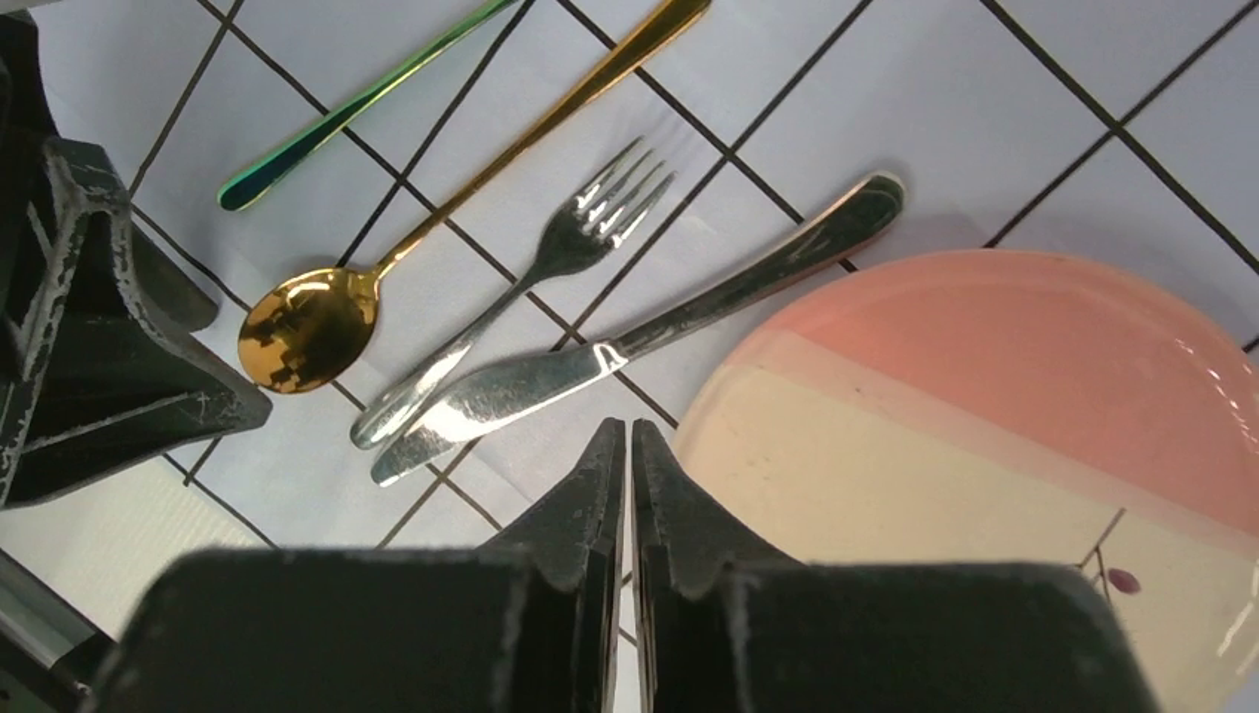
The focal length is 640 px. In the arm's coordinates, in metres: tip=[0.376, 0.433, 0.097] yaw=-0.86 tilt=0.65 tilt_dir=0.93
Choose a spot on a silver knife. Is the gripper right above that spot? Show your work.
Silver knife: at (512, 386)
Where the gripper would land: (666, 345)
Error right in the image ≈ -0.058 m
Error up in the image ≈ -0.019 m
Image right, in the arm's axes = (cos(yaw), sin(yaw)) = (cos(-0.86), sin(-0.86)) = (0.652, -0.758)
Image up, in the arm's axes = (-sin(yaw), cos(yaw)) = (0.758, 0.652)
Move = error right × image right + error up × image up = -0.058 × (0.652, -0.758) + (-0.019) × (0.758, 0.652) = (-0.052, 0.032) m
New position = tip + move = (0.376, 0.433) + (-0.052, 0.032) = (0.324, 0.465) m
Distance to move = √((-0.052)² + 0.032²) = 0.061 m
Lined up (within 0.02 m)? 0.061 ≥ 0.02, so no
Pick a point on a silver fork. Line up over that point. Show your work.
Silver fork: at (591, 223)
Where the gripper would land: (666, 345)
Error right in the image ≈ -0.027 m
Error up in the image ≈ 0.042 m
Image right, in the arm's axes = (cos(yaw), sin(yaw)) = (cos(-0.86), sin(-0.86)) = (0.652, -0.758)
Image up, in the arm's axes = (-sin(yaw), cos(yaw)) = (0.758, 0.652)
Move = error right × image right + error up × image up = -0.027 × (0.652, -0.758) + 0.042 × (0.758, 0.652) = (0.014, 0.048) m
New position = tip + move = (0.376, 0.433) + (0.014, 0.048) = (0.390, 0.481) m
Distance to move = √(0.014² + 0.048²) = 0.050 m
Lined up to begin with (within 0.02 m)? 0.050 ≥ 0.02, so no
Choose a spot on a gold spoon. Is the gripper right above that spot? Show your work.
Gold spoon: at (308, 326)
Where the gripper would land: (666, 345)
Error right in the image ≈ -0.130 m
Error up in the image ≈ 0.005 m
Image right, in the arm's axes = (cos(yaw), sin(yaw)) = (cos(-0.86), sin(-0.86)) = (0.652, -0.758)
Image up, in the arm's axes = (-sin(yaw), cos(yaw)) = (0.758, 0.652)
Move = error right × image right + error up × image up = -0.130 × (0.652, -0.758) + 0.005 × (0.758, 0.652) = (-0.081, 0.102) m
New position = tip + move = (0.376, 0.433) + (-0.081, 0.102) = (0.295, 0.535) m
Distance to move = √((-0.081)² + 0.102²) = 0.130 m
Lined up (within 0.02 m)? 0.130 ≥ 0.02, so no
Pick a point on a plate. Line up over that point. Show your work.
Plate: at (989, 407)
Where the gripper would land: (666, 345)
Error right in the image ≈ 0.108 m
Error up in the image ≈ -0.015 m
Image right, in the arm's axes = (cos(yaw), sin(yaw)) = (cos(-0.86), sin(-0.86)) = (0.652, -0.758)
Image up, in the arm's axes = (-sin(yaw), cos(yaw)) = (0.758, 0.652)
Move = error right × image right + error up × image up = 0.108 × (0.652, -0.758) + (-0.015) × (0.758, 0.652) = (0.059, -0.092) m
New position = tip + move = (0.376, 0.433) + (0.059, -0.092) = (0.435, 0.341) m
Distance to move = √(0.059² + (-0.092)²) = 0.109 m
Lined up to begin with (within 0.02 m)? 0.109 ≥ 0.02, so no
